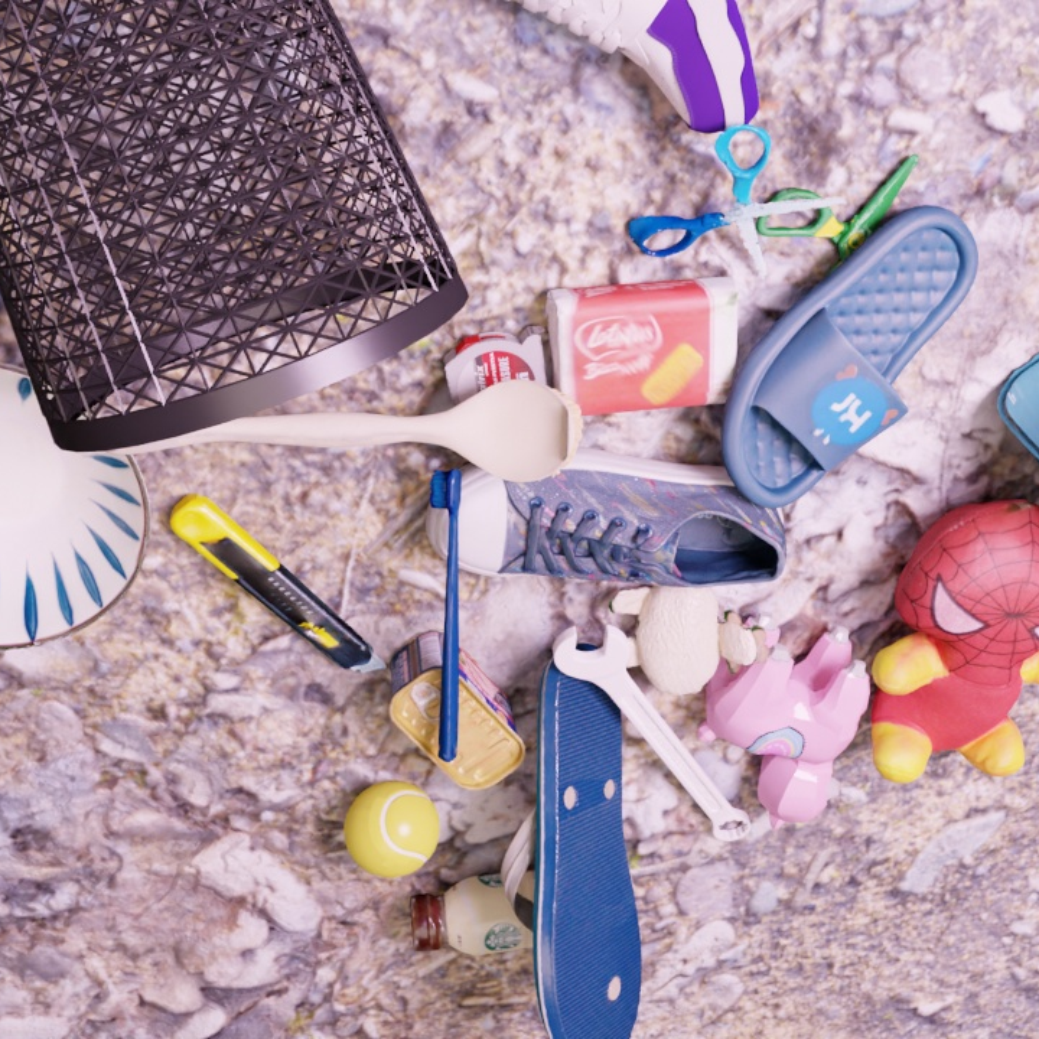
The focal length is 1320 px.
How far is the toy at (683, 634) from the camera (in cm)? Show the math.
Edge pixels: (626, 639), (775, 639)
Physical size across the line of sight ~ 10.0 cm
Size in pixels = 775 - 626 = 149 px
Depth = focal length * physical size / size in pixels = 1320 * 10.0 / 149 = 88.6 cm
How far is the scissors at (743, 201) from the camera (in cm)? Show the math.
Edge pixels: (642, 253), (767, 132)
Physical size across the line of sight ~ 10.0 cm
Size in pixels = sqrt((767 - 642)**2 + (253 - 132)**2) = 174 px
Depth = focal length * physical size / size in pixels = 1320 * 10.0 / 174 = 75.9 cm
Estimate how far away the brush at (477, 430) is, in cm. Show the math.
Edge pixels: (109, 452), (576, 452)
Physical size across the line of sight ~ 26.2 cm
Size in pixels = 576 - 109 = 467 px
Depth = focal length * physical size / size in pixels = 1320 * 26.2 / 467 = 74.1 cm
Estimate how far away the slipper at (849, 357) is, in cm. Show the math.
Edge pixels: (725, 469), (975, 242)
Physical size across the line of sight ~ 20.6 cm
Size in pixels = sqrt((975 - 725)**2 + (469 - 242)**2) = 338 px
Depth = focal length * physical size / size in pixels = 1320 * 20.6 / 338 = 80.4 cm
